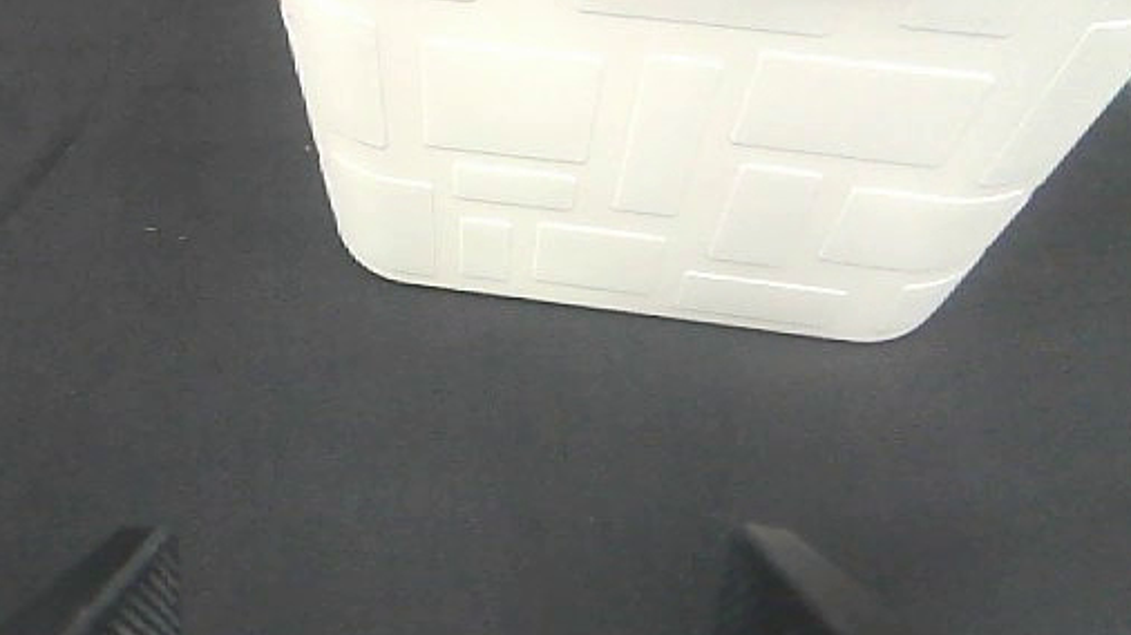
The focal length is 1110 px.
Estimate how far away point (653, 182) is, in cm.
31.7
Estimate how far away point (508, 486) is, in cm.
35.1
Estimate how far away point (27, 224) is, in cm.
41.1
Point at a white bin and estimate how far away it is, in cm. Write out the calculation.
Position in the image: (716, 86)
Edge pixels: (289, 43), (1097, 117)
Apparent span = √((1097 − 289)² + (117 − 43)²) = 811 px
True span ≈ 20.4 cm
Depth = focal length × true span ÷ apparent span = 1110 × 20.4 ÷ 811 = 27.9 cm
